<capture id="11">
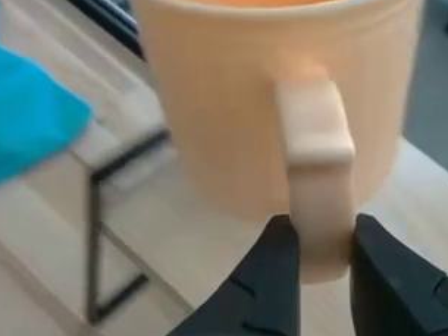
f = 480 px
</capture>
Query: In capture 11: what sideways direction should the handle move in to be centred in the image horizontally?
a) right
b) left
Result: b) left
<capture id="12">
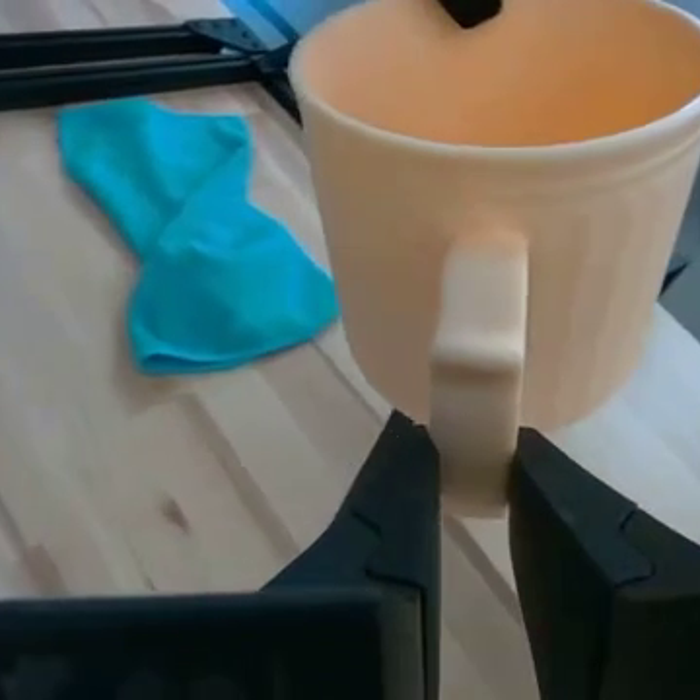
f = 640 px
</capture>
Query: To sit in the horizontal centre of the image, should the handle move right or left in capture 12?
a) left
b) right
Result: a) left
